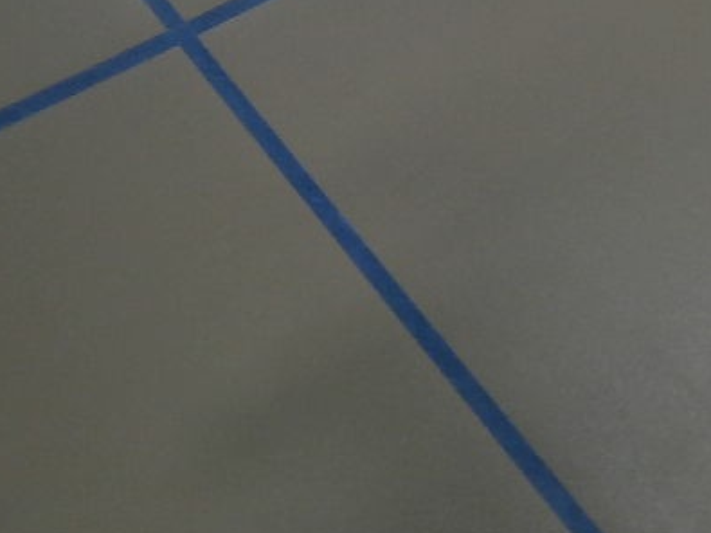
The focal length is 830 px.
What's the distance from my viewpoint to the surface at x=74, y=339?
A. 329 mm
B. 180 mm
A.

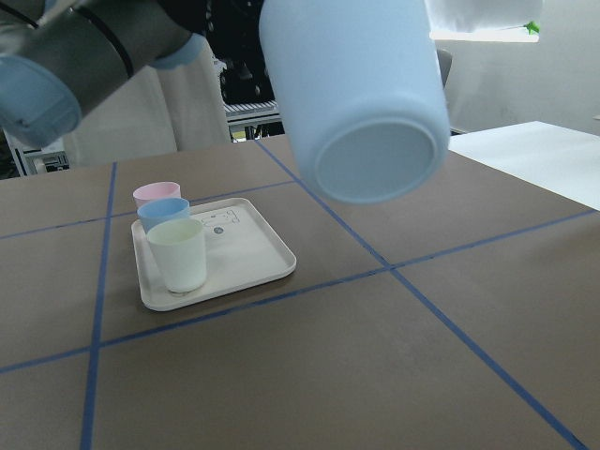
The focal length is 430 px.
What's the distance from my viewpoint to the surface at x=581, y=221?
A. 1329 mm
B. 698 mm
B.

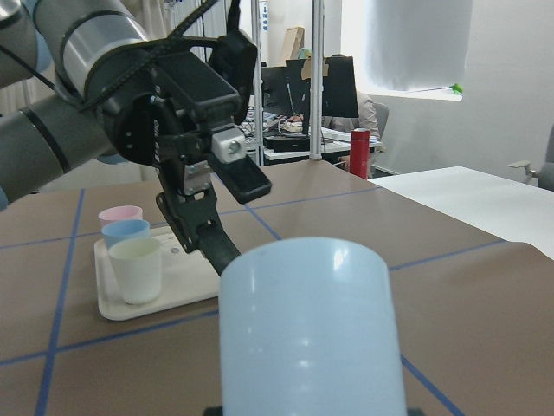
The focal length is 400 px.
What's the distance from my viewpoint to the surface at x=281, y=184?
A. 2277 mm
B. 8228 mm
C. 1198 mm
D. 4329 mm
C.

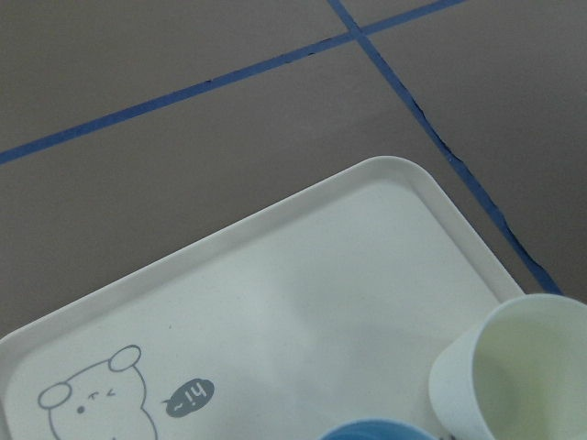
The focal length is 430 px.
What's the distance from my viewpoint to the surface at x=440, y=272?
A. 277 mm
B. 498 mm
A.

